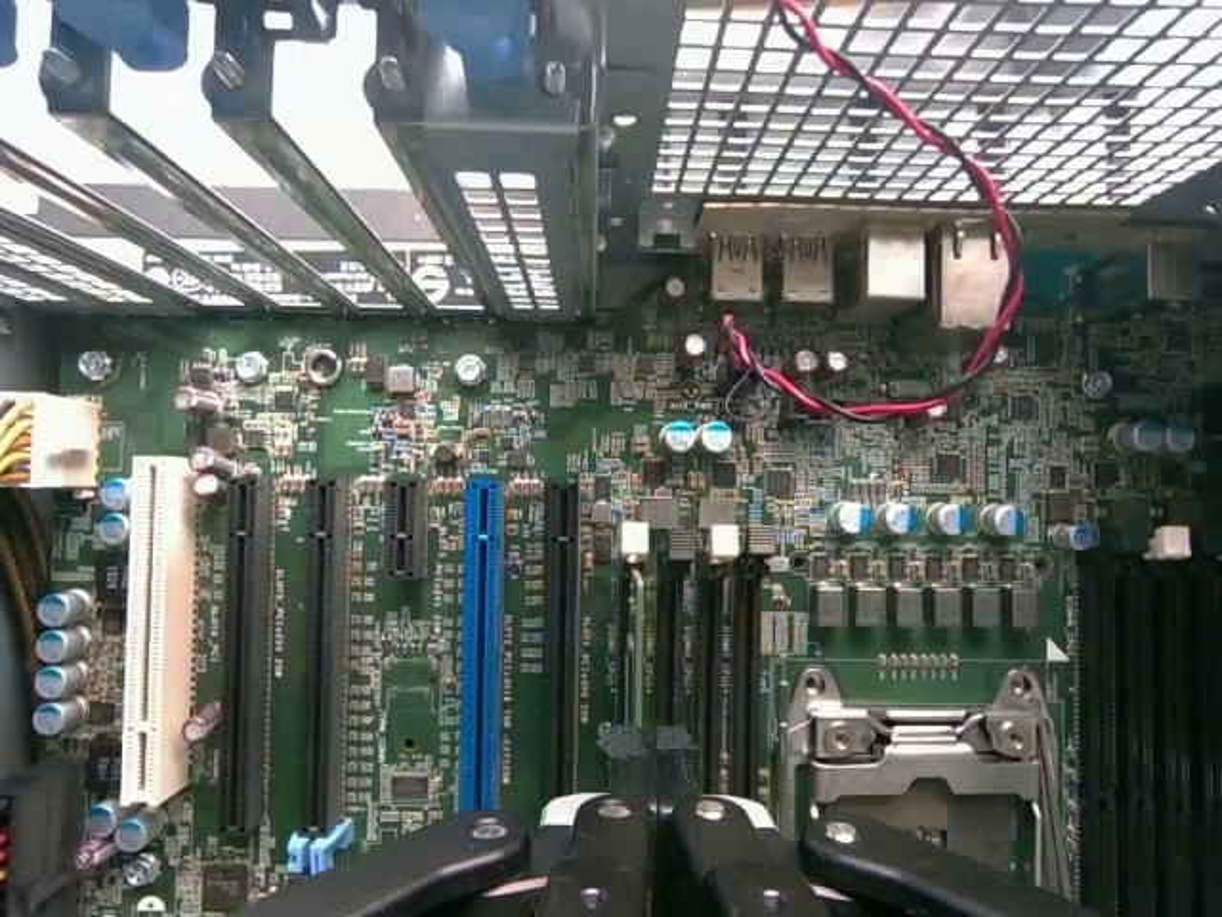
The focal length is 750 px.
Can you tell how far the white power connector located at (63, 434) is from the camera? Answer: 0.186 meters
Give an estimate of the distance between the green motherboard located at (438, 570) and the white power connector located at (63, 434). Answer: 0.098 meters
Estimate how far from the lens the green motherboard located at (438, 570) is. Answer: 0.201 meters
